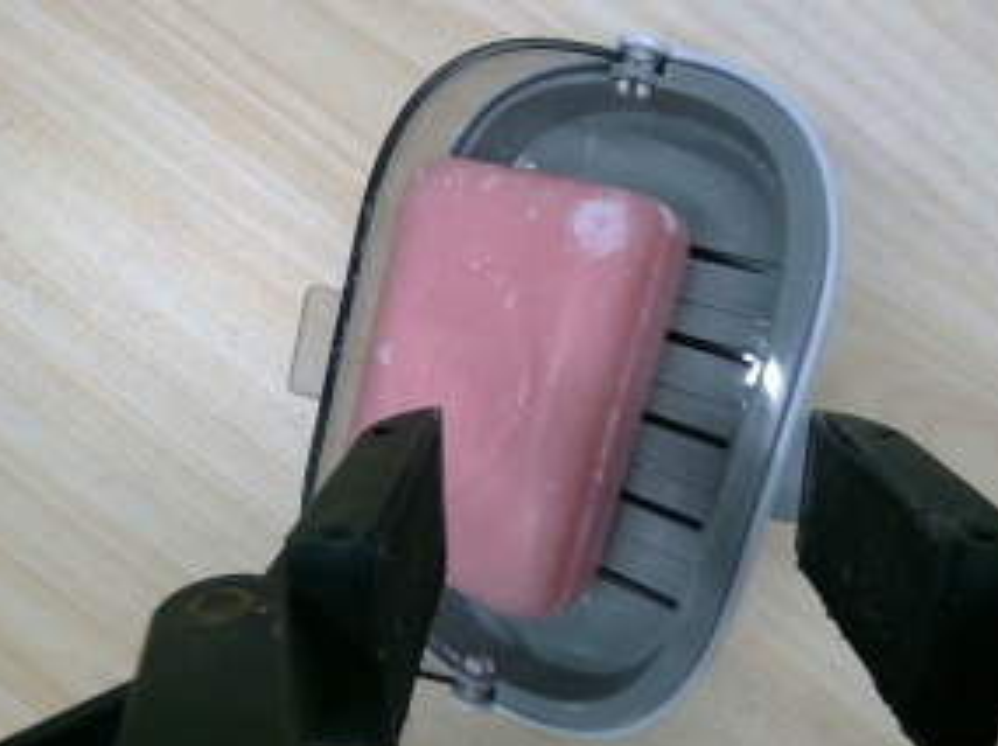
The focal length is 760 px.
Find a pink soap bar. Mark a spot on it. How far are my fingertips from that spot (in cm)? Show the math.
Where the fingertips would meet: at (619, 464), depth ≈ 11.2 cm
Pink soap bar: at (537, 257), depth ≈ 13.7 cm
Forward = object depth − fingertip depth = 13.7 − 11.2 = 2.5 cm
Right of the fingertips ≈ -1.3 cm
Down from the fingertips ≈ -3.6 cm
Total distance = √(forward² + right² + down²) = √(2.5² + (-1.3)² + (-3.6)²) = 4.6 cm
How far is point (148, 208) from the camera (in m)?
0.195
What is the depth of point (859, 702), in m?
0.201
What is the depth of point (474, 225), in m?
0.139
